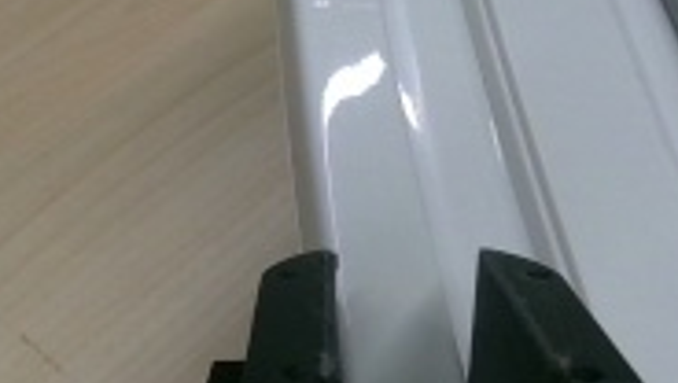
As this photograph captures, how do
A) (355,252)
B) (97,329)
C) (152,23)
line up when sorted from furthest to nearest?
(152,23) → (97,329) → (355,252)

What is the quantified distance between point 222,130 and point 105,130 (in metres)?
0.04

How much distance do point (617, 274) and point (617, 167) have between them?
0.03 metres

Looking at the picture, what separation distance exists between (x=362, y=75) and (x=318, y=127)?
0.068 feet

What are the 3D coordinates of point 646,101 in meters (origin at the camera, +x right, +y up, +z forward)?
(0.070, 0.020, 0.185)

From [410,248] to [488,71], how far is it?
0.07 metres

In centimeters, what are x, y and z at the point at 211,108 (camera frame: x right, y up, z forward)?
(-4.9, 3.1, 31.2)

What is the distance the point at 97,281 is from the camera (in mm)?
259

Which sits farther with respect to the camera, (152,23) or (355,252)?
(152,23)

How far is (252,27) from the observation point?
0.34 m

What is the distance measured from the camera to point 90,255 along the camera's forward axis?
265 millimetres

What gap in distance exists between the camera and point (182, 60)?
32.6 cm

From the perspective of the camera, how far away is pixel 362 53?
170mm

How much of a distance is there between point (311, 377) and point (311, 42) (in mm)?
105

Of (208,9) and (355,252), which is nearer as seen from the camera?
(355,252)

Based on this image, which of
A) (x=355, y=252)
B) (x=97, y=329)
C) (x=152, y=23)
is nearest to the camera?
(x=355, y=252)

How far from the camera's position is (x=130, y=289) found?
25.9 cm

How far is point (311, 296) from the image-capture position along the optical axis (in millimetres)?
92

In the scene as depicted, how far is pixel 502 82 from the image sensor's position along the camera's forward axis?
185 millimetres

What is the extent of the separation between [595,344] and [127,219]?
221 mm

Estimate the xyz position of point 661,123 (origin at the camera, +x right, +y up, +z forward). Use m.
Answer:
(0.072, 0.015, 0.182)

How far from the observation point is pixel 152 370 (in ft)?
0.80
